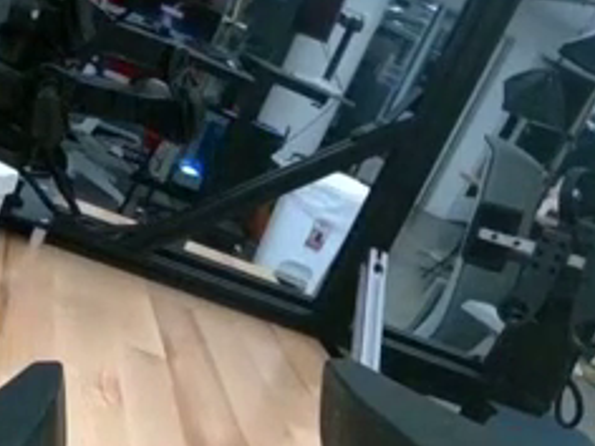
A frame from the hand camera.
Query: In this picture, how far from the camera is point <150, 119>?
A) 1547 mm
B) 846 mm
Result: B
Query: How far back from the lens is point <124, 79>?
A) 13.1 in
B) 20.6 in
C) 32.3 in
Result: C
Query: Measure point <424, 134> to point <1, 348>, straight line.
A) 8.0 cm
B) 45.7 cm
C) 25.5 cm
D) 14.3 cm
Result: B
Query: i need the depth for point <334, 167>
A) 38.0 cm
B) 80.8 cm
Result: B
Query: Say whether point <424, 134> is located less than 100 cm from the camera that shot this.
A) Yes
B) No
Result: A
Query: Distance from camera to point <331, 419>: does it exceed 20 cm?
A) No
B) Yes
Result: A
